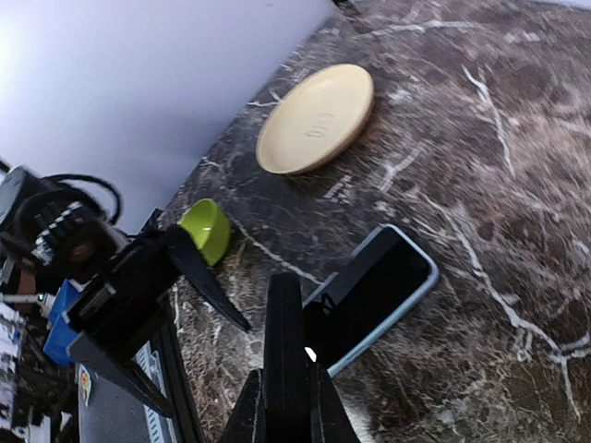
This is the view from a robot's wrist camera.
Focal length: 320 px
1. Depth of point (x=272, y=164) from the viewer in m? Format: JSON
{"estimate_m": 0.442}
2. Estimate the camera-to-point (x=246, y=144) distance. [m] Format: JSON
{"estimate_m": 0.581}
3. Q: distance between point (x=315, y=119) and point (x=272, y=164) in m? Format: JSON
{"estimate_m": 0.094}
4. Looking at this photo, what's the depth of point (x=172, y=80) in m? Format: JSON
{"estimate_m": 0.636}
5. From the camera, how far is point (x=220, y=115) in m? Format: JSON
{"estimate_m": 0.722}
